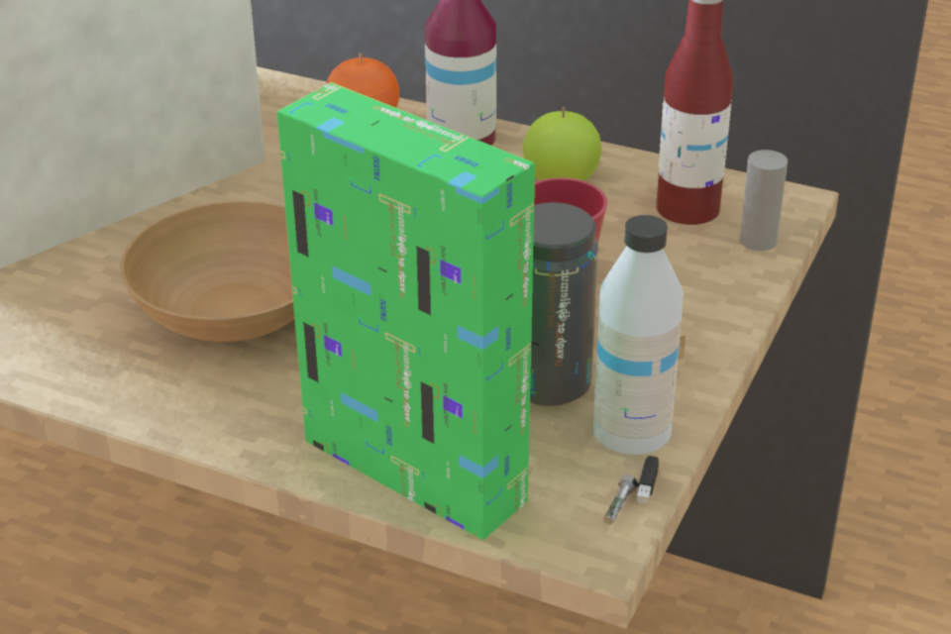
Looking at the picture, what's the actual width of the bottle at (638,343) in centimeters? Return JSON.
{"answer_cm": 5.9}
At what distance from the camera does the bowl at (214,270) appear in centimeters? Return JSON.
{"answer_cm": 140.0}
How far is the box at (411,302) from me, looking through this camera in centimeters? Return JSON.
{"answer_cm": 106.1}
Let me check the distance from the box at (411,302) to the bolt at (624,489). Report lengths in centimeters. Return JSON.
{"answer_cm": 22.9}
